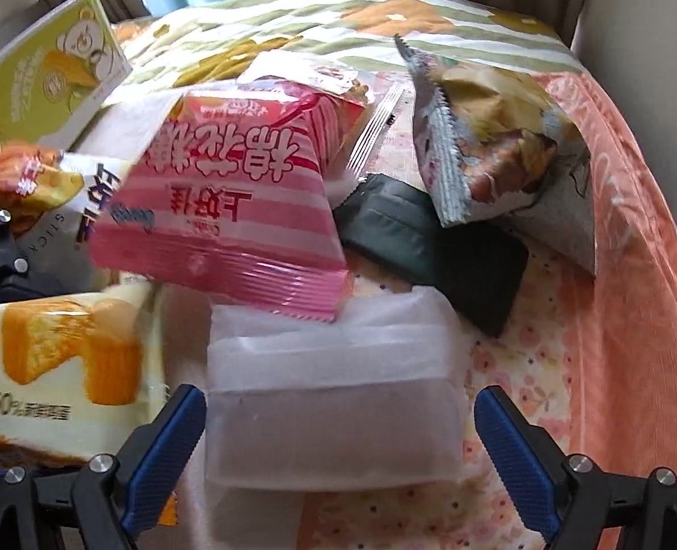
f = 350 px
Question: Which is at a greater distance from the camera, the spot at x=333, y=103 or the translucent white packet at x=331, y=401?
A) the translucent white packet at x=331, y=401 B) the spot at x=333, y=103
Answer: B) the spot at x=333, y=103

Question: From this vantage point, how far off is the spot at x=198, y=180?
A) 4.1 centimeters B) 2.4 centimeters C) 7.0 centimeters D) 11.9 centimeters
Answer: D) 11.9 centimeters

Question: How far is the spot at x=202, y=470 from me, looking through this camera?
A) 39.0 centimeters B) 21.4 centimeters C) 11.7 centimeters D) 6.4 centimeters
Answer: C) 11.7 centimeters

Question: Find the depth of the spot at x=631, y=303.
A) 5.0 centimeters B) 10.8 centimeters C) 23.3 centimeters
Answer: B) 10.8 centimeters

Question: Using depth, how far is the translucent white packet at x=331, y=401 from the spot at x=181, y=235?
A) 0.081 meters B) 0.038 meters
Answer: A) 0.081 meters

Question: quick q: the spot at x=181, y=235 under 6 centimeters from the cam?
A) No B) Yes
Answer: A) No

